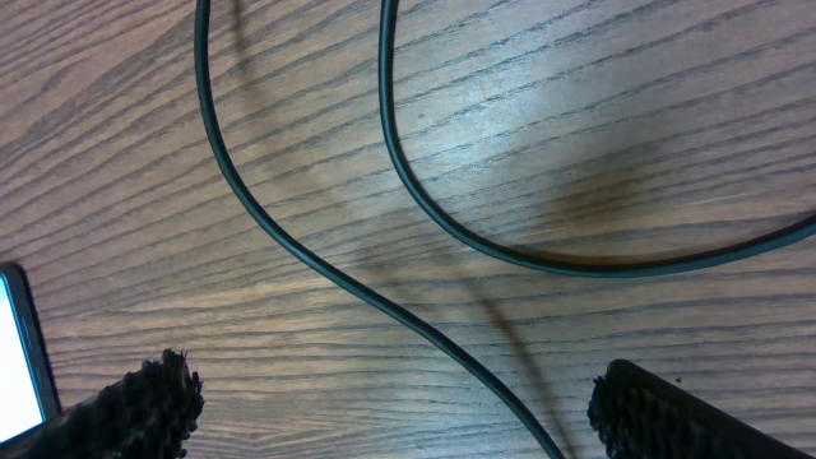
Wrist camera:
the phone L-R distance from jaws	Left: 8.3 inches
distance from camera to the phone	9.1 inches
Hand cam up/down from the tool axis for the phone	Down
